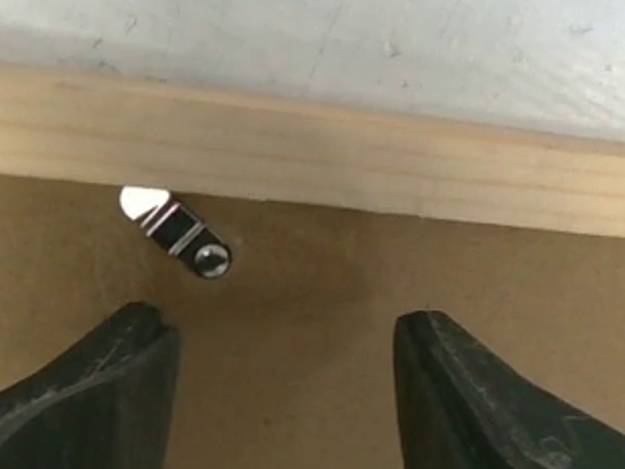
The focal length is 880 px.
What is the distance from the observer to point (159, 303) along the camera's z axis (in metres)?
0.156

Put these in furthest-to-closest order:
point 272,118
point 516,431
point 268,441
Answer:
point 268,441
point 272,118
point 516,431

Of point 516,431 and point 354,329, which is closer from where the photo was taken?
point 516,431

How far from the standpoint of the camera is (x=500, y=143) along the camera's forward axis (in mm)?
156

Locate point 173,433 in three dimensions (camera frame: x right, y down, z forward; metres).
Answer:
(-0.026, 0.036, 0.162)

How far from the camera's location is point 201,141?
14.4 cm

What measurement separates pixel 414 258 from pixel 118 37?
0.066 m

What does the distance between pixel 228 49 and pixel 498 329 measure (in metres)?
0.074

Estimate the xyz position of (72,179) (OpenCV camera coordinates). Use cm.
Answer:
(-4.0, -0.9, 14.5)

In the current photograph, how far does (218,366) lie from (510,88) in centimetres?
7.5

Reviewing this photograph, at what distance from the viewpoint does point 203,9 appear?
0.151 meters

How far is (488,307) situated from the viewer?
16.9 centimetres

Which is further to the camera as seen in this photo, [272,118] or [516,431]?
[272,118]

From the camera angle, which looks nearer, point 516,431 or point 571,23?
point 516,431

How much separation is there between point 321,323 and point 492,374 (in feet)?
0.189

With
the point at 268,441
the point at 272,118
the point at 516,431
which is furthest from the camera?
the point at 268,441

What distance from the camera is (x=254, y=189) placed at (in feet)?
0.490

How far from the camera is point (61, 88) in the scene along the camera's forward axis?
13.7 centimetres

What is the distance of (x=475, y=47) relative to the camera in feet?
0.534

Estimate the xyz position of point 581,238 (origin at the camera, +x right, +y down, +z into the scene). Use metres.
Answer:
(0.051, 0.001, 0.170)

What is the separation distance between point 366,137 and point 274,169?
1.6 centimetres

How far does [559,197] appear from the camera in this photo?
163 mm

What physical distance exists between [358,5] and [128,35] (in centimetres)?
4.1
